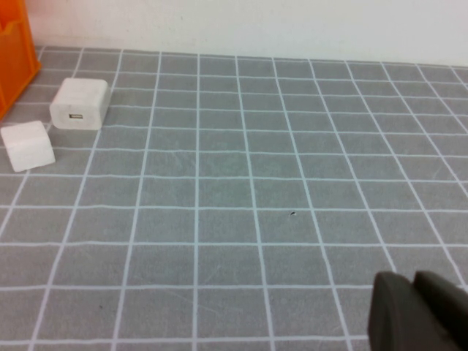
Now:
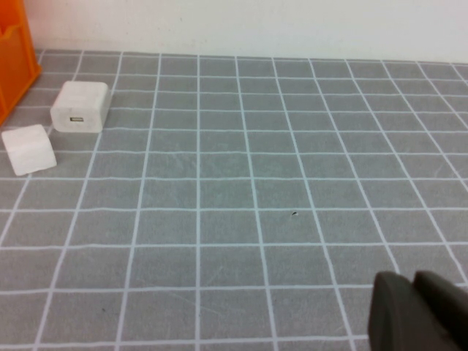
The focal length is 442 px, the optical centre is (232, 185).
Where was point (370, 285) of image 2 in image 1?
[368, 286]
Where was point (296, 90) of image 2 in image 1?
[296, 90]
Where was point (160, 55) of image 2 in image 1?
[160, 53]
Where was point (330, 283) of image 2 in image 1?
[328, 283]
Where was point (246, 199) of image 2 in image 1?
[244, 198]
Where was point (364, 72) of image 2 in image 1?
[364, 74]
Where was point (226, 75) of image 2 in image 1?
[226, 75]
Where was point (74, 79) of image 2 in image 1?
[73, 76]
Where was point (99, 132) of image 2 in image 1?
[98, 130]
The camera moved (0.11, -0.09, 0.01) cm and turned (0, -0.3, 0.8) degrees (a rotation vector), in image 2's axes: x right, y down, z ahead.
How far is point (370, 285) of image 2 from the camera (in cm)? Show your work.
Match in image 1: (368, 286)
Lens distortion: small
With the camera's turn undone = (368, 286) rotated by (0, 0.3, -0.8) degrees = (372, 284)
Disparity in x = 372 - 370 = 2 px, too small to triangulate
Estimated depth: about 31.3 cm
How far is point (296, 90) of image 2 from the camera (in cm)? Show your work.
Match in image 1: (296, 90)
Lens distortion: small
With the camera's turn undone = (296, 90) rotated by (0, 0.3, -0.8) degrees = (297, 89)
Disparity in x = 297 - 296 = 1 px, too small to triangulate
Estimated depth: about 51.1 cm
